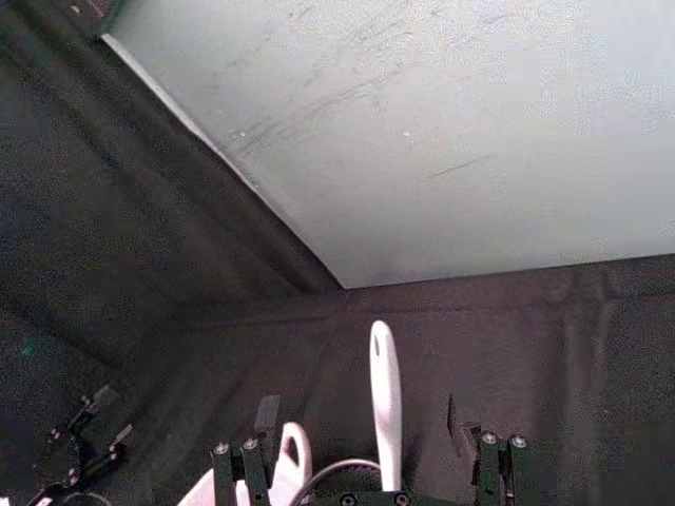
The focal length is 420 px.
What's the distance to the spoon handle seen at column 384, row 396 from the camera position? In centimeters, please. 17.4cm
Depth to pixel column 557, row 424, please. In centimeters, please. 27.8cm
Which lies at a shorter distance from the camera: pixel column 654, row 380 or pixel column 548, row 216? pixel column 654, row 380
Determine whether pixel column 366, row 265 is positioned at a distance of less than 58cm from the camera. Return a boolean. false
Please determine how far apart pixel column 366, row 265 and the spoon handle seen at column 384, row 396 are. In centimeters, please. 85.5cm
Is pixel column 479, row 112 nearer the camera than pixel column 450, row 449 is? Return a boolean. false
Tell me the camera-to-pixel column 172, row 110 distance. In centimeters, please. 87.0cm
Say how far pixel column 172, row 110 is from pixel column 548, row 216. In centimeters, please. 76.5cm
